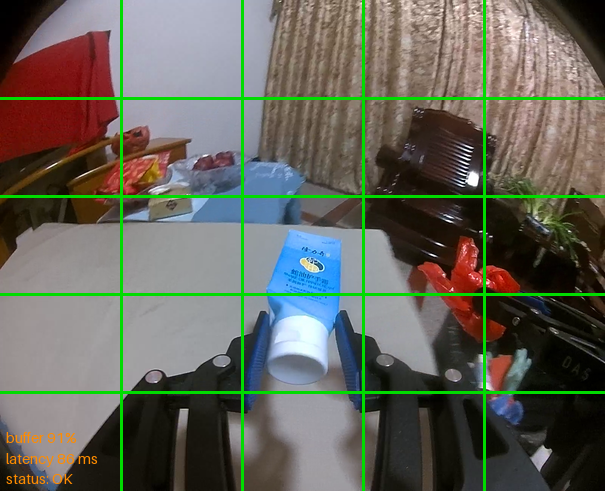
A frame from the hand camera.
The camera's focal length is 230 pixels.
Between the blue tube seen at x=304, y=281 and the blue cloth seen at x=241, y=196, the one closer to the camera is the blue tube.
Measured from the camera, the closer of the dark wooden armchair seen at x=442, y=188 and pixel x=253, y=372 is pixel x=253, y=372.
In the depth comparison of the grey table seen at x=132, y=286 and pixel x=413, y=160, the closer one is the grey table seen at x=132, y=286.
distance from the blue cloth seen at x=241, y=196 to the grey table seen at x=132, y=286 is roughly 16.8 inches
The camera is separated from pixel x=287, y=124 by 83.6 inches.
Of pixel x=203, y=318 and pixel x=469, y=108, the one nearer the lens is pixel x=203, y=318.
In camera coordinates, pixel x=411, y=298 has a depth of 15.4 inches.
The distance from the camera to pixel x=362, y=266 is 17.5 inches.
